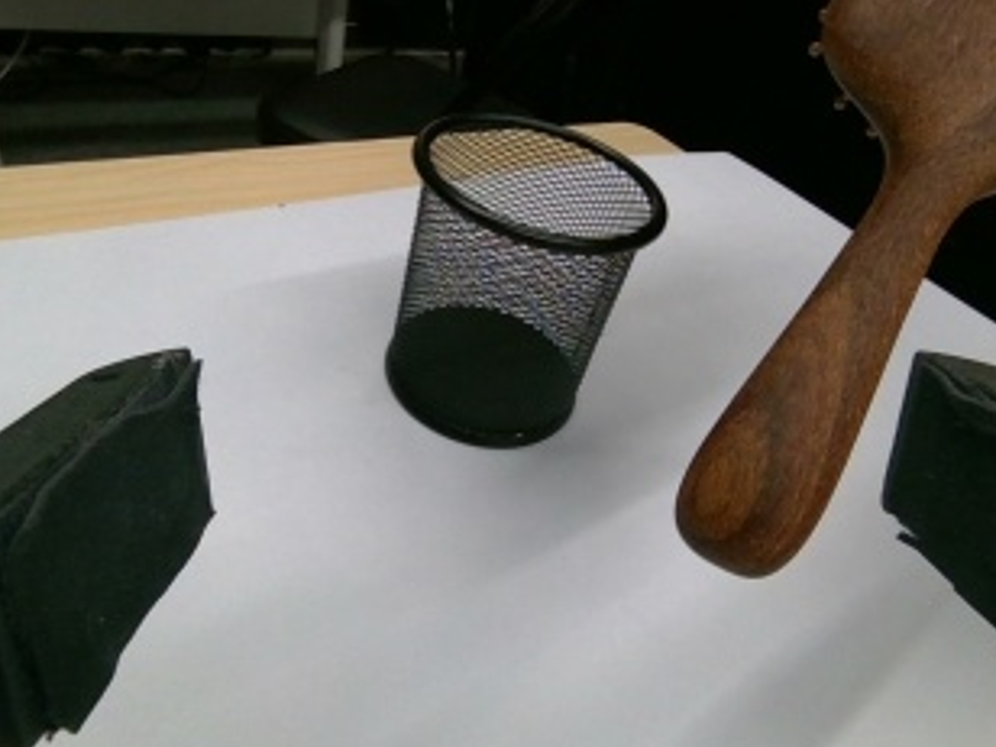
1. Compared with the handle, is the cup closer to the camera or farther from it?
farther
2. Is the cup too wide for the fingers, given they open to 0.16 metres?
no
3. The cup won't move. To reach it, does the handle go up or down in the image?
up
